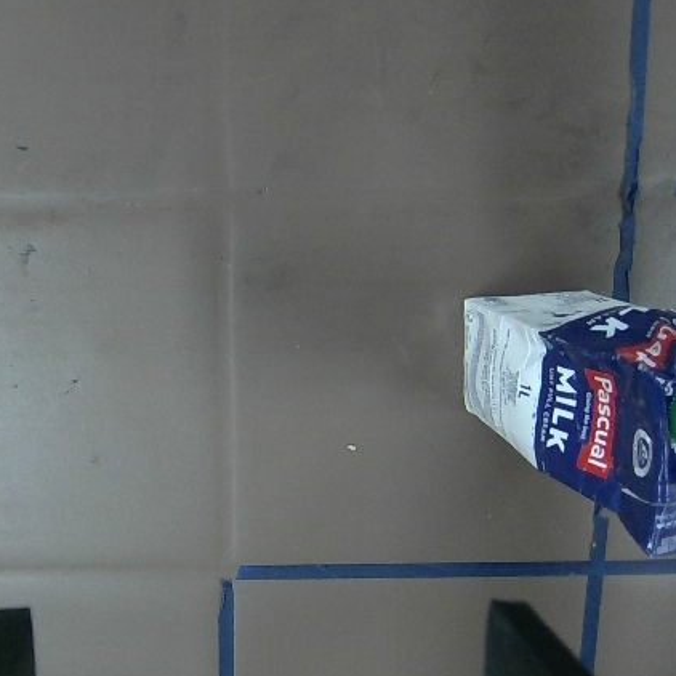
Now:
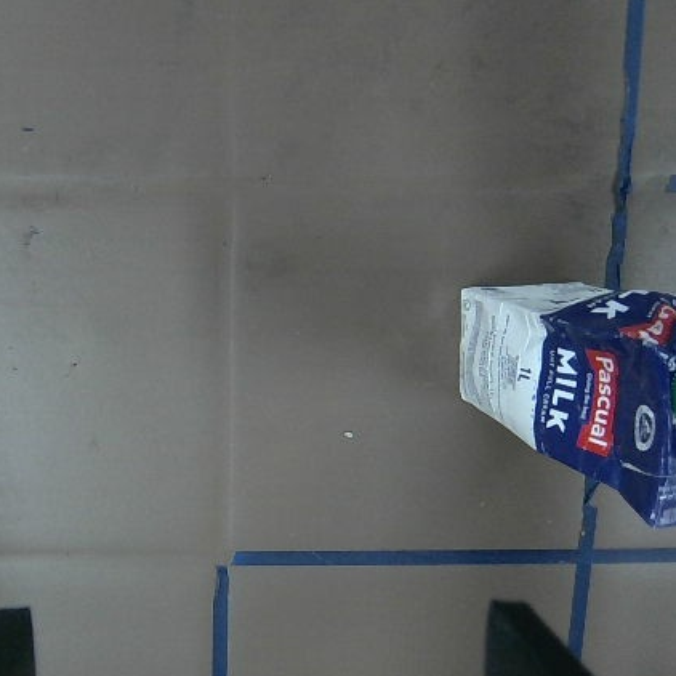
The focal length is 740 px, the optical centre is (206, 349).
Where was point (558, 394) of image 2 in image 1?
[558, 413]
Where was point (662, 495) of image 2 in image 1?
[659, 524]
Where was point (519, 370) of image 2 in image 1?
[520, 387]
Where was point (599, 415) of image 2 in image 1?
[599, 436]
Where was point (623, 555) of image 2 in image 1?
[637, 566]
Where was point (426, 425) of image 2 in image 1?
[431, 437]
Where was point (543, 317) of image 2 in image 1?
[542, 334]
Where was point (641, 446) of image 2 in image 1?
[639, 471]
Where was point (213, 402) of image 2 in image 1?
[214, 417]
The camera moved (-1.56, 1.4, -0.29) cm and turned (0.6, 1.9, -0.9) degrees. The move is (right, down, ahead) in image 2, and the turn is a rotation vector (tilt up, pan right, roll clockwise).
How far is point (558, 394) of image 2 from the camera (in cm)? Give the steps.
In image 1: (558, 413)
Lens distortion: small
With the camera's turn undone = (558, 413) rotated by (-0.6, -1.9, 0.9) degrees = (528, 425)
Disparity in y = 425 - 394 = 31 px
Pixels from centre = 425 - 349 = 76 px
Depth = (focal length * move down - pixels from centre * move ahead) / disparity = (740 * 1.4 - 76 * (-0.29)) / 31 = (1036 - (-22.04)) / 31 = 1058.04 / 31 = 34.1 cm
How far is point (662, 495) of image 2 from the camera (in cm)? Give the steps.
In image 1: (659, 524)
Lens distortion: small
With the camera's turn undone = (659, 524) rotated by (-0.6, -1.9, 0.9) degrees = (624, 536)
Disparity in y = 536 - 495 = 41 px
Pixels from centre = 536 - 349 = 187 px
Depth = (focal length * move down - pixels from centre * move ahead) / disparity = (740 * 1.4 - 187 * (-0.29)) / 41 = (1036 - (-54.23)) / 41 = 1090.23 / 41 = 26.6 cm
